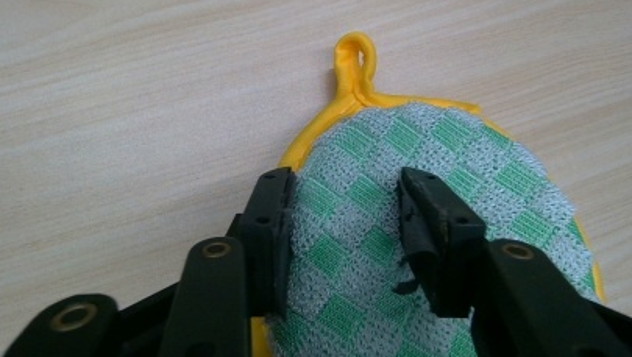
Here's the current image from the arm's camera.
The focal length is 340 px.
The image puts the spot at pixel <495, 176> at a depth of 4.1in.
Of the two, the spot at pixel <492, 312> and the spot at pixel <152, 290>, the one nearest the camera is the spot at pixel <492, 312>.
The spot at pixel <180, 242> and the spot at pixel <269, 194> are 2.1in apart.
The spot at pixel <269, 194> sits 3.2in from the camera.
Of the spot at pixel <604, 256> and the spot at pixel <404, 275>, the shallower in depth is the spot at pixel <404, 275>.
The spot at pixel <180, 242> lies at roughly 4.6in from the camera.
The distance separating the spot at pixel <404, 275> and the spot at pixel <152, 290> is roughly 3.3in.
